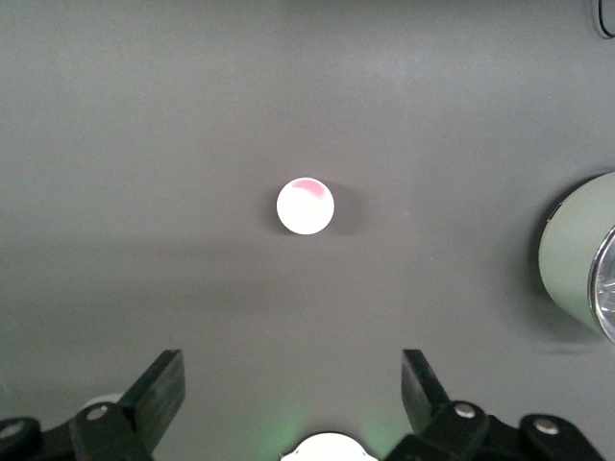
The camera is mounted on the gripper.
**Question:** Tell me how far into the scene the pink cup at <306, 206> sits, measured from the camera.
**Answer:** ~532 mm

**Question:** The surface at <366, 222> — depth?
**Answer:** ~580 mm

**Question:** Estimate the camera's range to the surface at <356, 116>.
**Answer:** ~540 mm

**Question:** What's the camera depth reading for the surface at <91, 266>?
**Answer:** ~604 mm

